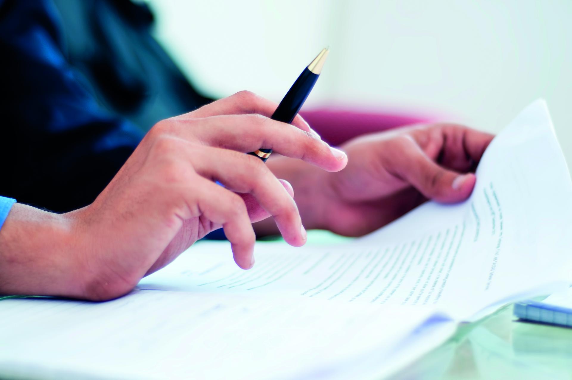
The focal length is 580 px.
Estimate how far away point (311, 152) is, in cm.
28.6
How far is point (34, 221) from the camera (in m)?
0.28
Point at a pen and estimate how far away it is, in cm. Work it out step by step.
Position in the image: (295, 97)
Opposite edges: (257, 156), (326, 47)
Size in pixels = sqrt((326 - 257)**2 + (156 - 47)**2) = 129 px
Real size ~ 6.3 cm
Distance = focal length * real size / size in pixels = 580 * 6.3 / 129 = 28.3 cm
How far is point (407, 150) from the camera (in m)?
0.39
